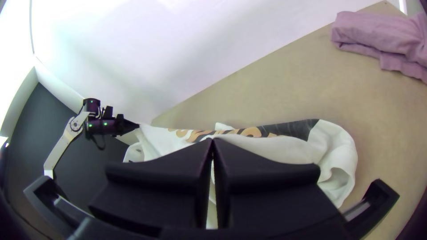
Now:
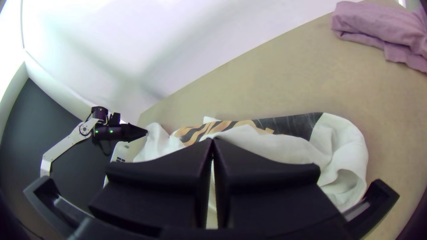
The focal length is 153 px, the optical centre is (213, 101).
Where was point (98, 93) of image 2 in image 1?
[109, 99]
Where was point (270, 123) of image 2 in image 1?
[273, 128]
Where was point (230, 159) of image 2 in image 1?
on the gripper
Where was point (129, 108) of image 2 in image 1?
[140, 114]
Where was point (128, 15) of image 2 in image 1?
[140, 26]
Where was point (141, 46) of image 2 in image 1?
[153, 55]
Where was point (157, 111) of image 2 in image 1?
[169, 117]
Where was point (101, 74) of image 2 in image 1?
[113, 81]
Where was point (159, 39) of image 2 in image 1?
[170, 49]
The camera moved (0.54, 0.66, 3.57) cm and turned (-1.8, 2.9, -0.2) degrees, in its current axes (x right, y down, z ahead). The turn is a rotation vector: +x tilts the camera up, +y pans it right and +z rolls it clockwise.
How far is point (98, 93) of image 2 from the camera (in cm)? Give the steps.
Match in image 1: (109, 99)
Lens distortion: too large to triangulate
Estimated depth ≈ 77.8 cm
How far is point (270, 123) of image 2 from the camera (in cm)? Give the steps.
Match in image 1: (273, 128)
Lens distortion: small
Without the rotation = (273, 128) rotated by (1.8, -2.9, 0.2) degrees = (264, 123)
Shift in x = 264 - 270 = -6 px, too small to triangulate
Estimated depth ≈ 23.1 cm
